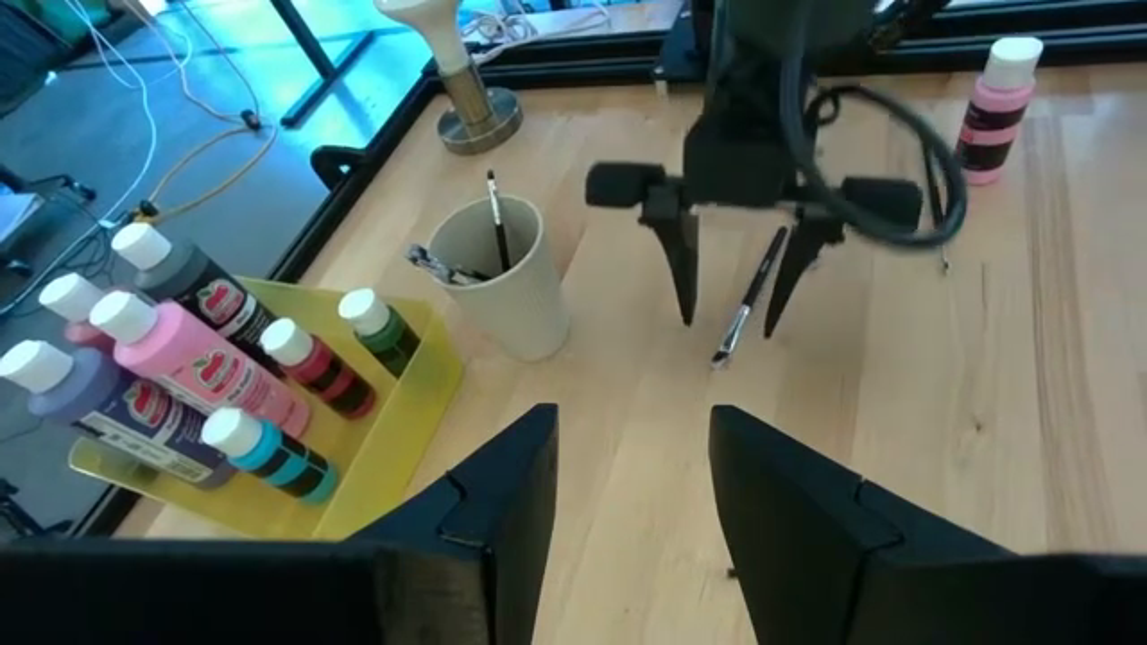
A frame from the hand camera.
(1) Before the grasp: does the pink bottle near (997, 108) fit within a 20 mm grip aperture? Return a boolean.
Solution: False
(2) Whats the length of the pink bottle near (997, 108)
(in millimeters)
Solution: around 101 mm
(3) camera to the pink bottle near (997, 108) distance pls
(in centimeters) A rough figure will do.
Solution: Approximately 38 cm.
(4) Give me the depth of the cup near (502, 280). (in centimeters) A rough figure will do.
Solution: It's roughly 36 cm from the lens.
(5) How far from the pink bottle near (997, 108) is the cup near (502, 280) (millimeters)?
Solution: Straight line: 347 mm.
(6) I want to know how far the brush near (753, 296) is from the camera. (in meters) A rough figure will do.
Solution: 0.43 m, roughly.
